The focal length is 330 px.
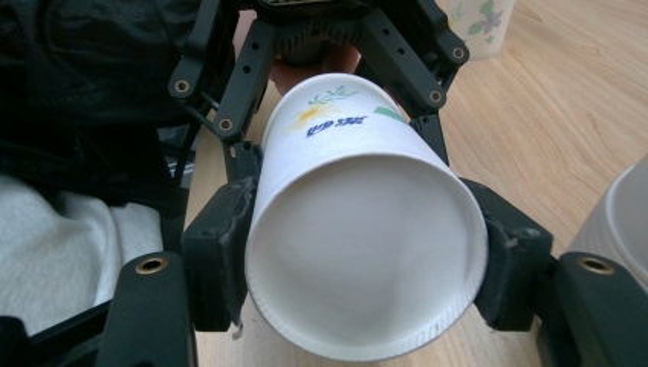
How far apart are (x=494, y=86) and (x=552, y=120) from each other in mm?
64

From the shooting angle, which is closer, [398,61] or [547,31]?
[398,61]

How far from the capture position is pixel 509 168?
0.251 m

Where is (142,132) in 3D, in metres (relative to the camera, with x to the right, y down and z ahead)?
(-0.206, -0.058, 0.377)

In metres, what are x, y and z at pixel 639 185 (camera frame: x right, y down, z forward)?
(0.102, 0.001, 0.106)

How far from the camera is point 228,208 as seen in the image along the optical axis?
79mm

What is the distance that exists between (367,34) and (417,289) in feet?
0.359

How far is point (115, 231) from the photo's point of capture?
29.9cm

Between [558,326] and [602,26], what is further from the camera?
[602,26]

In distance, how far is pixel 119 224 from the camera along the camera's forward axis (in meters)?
0.318

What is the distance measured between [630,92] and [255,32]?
312 millimetres

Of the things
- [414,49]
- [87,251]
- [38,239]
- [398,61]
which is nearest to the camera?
[398,61]

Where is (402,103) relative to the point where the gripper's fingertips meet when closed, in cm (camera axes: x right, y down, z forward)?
(2.6, -4.2, 3.3)

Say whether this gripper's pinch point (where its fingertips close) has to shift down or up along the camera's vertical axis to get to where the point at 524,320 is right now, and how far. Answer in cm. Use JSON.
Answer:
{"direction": "down", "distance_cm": 2.4}

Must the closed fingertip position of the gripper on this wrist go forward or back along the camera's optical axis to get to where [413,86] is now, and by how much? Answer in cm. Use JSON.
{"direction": "forward", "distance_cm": 2.3}

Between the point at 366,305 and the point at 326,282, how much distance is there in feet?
0.036

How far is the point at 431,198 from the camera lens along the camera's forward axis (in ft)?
0.227

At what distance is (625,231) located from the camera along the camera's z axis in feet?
0.356

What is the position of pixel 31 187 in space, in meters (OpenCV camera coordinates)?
(-0.270, 0.004, 0.304)

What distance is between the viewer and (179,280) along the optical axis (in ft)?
0.206

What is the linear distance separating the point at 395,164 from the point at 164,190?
360mm

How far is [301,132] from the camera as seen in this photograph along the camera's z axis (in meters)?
0.082

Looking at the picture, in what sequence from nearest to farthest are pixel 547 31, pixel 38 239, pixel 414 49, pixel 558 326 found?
pixel 558 326 < pixel 414 49 < pixel 38 239 < pixel 547 31

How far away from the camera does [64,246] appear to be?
273 mm

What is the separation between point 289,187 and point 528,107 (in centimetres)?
29.4

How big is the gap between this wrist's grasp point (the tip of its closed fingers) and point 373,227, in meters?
0.042

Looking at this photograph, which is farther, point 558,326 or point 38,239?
point 38,239
